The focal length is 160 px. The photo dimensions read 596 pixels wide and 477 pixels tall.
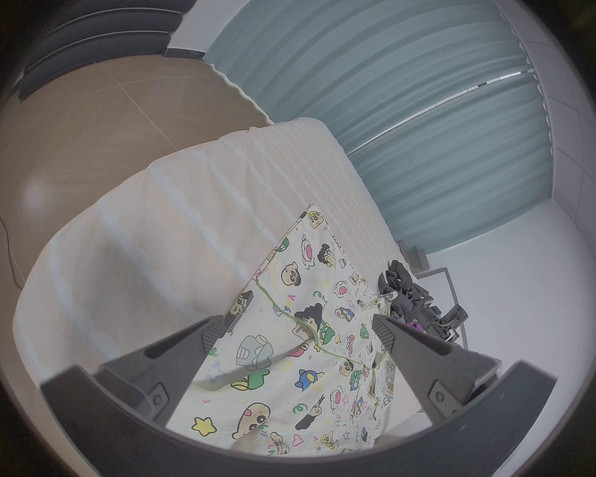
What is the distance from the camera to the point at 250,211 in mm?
237

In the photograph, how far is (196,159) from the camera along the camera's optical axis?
194 mm

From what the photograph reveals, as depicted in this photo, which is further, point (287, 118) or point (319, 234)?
point (287, 118)

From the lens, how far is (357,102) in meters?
0.979

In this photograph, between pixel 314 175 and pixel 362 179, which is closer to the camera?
pixel 314 175

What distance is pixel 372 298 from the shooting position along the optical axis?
47.3cm

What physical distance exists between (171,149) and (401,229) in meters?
2.125

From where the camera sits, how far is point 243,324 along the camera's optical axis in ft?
0.533

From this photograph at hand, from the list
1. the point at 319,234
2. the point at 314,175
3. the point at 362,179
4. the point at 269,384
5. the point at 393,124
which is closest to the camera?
the point at 269,384

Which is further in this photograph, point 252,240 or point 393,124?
point 393,124

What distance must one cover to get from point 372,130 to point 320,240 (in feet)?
4.240

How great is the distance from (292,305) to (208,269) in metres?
0.127

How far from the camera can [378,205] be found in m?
1.544

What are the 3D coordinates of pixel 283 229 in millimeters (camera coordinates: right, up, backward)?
(-24, 15, -277)

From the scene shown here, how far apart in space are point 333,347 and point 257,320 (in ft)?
0.532

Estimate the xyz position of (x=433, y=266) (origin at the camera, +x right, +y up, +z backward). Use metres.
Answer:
(1.675, -0.343, -1.594)

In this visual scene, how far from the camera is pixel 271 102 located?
113.7 cm

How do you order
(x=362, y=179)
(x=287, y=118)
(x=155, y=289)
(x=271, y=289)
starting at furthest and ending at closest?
(x=362, y=179)
(x=287, y=118)
(x=271, y=289)
(x=155, y=289)

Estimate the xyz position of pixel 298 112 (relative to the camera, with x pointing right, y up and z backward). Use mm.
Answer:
(9, 1071, -1155)

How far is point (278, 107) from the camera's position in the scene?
3.783 ft

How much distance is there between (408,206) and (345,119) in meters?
1.052

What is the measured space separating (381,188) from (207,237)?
5.303 ft

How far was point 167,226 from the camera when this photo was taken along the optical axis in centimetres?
13.9
